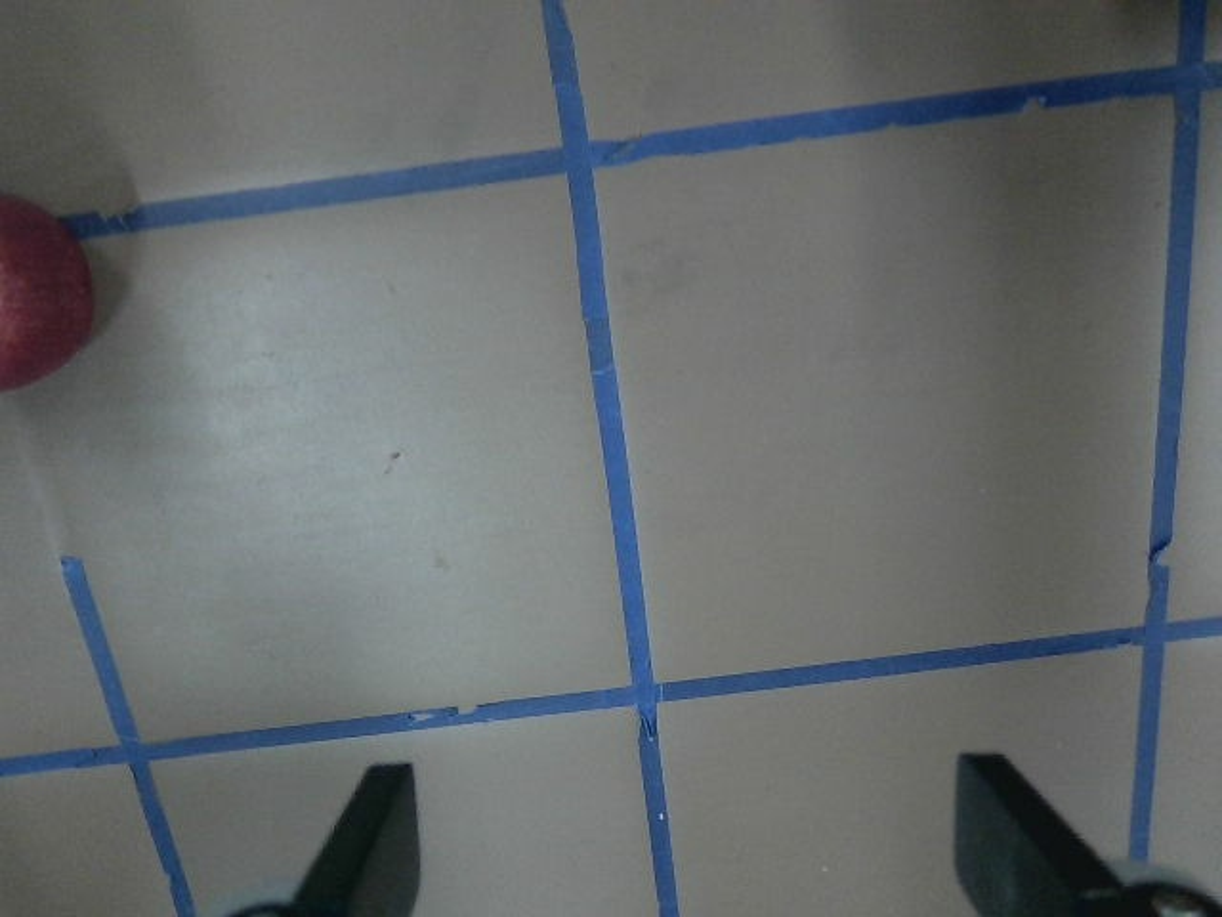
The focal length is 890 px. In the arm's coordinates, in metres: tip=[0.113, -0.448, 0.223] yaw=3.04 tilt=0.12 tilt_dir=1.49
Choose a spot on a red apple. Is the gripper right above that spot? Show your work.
Red apple: at (44, 268)
Where the gripper would land: (641, 469)
Error right in the image ≈ -0.215 m
Error up in the image ≈ 0.090 m
Image right, in the arm's axes = (cos(yaw), sin(yaw)) = (cos(3.04), sin(3.04)) = (-0.995, 0.101)
Image up, in the arm's axes = (-sin(yaw), cos(yaw)) = (-0.101, -0.995)
Move = error right · image right + error up · image up = -0.215 · (-0.995, 0.101) + 0.090 · (-0.101, -0.995) = (0.205, -0.111) m
New position = tip + move = (0.113, -0.448) + (0.205, -0.111) = (0.318, -0.559) m
Distance to move = √(0.205² + (-0.111)²) = 0.233 m
Lined up (within 0.02 m)? 0.233 ≥ 0.02, so no
